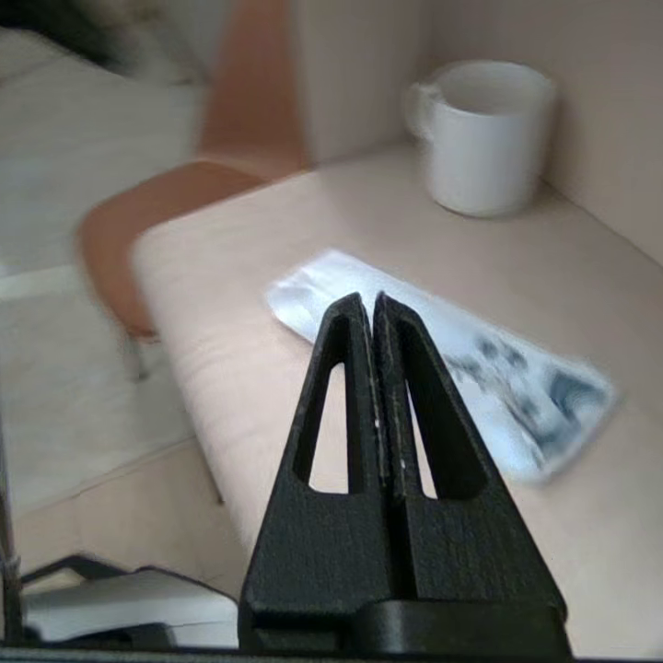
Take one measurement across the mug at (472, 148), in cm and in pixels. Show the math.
Physical size ≈ 12.6 cm
Edge pixels: (462, 213), (486, 60)
Size in the image = √((486 − 462)² + (213 − 60)²) = 155 px
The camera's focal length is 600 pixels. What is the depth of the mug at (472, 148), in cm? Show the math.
Distance = focal length × physical size / size in the image = 600 × 12.6 / 155 = 48.8 cm
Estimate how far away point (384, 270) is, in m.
0.480
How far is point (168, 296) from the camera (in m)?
0.485
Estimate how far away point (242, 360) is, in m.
0.432
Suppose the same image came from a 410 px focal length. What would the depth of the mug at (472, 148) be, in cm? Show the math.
Distance = focal length × physical size / size in the image = 410 × 12.6 / 155 = 33.3 cm
